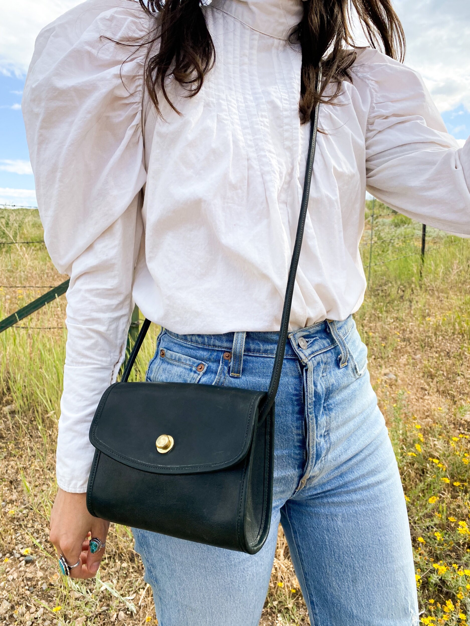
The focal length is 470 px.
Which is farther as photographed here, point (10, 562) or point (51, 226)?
point (10, 562)

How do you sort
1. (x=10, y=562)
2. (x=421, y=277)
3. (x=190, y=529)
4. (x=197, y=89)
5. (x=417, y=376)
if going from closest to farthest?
(x=190, y=529) → (x=197, y=89) → (x=10, y=562) → (x=417, y=376) → (x=421, y=277)

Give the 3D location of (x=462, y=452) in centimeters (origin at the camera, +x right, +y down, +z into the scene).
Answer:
(105, 64, 214)

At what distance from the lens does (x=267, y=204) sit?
81 centimetres

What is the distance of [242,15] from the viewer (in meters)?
0.89

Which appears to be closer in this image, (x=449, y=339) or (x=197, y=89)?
(x=197, y=89)

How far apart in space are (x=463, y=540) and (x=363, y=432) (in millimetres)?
1318

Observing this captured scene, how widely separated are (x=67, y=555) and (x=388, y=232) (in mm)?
7258

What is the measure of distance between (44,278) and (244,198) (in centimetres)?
368

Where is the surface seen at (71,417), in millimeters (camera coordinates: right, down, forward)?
(-296, 188, 842)

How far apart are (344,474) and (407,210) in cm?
56

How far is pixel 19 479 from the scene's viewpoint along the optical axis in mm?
2387

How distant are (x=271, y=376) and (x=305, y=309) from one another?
0.13 meters

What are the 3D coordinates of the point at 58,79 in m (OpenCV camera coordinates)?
(-0.31, -0.41, 0.82)

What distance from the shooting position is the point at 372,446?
892mm

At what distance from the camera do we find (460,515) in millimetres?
1918

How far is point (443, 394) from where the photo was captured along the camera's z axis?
280cm

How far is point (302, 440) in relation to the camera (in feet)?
2.60

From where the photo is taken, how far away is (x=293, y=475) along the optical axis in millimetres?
799

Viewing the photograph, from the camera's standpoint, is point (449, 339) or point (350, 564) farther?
point (449, 339)

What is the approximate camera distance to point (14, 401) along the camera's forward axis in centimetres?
295

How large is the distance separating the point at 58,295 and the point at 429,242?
16.3 ft

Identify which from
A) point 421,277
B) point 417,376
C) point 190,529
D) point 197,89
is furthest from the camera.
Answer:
point 421,277
